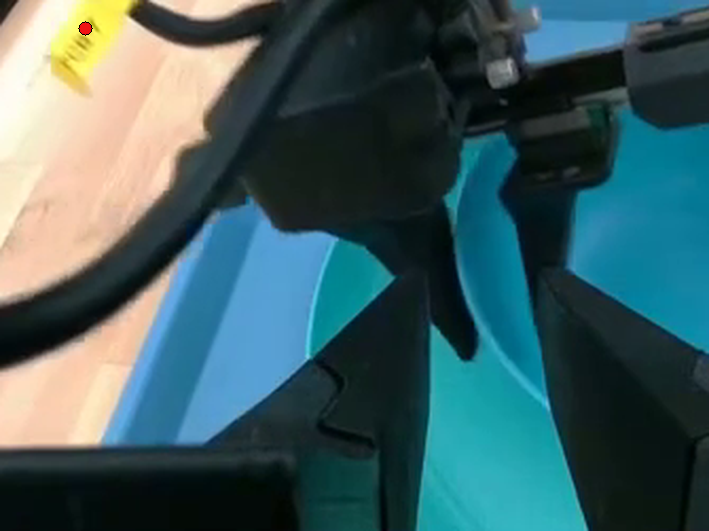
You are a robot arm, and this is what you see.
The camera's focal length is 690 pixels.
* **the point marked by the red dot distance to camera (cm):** 18.5
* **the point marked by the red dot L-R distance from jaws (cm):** 9.9 to the left
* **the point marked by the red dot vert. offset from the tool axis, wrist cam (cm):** 2.9 up
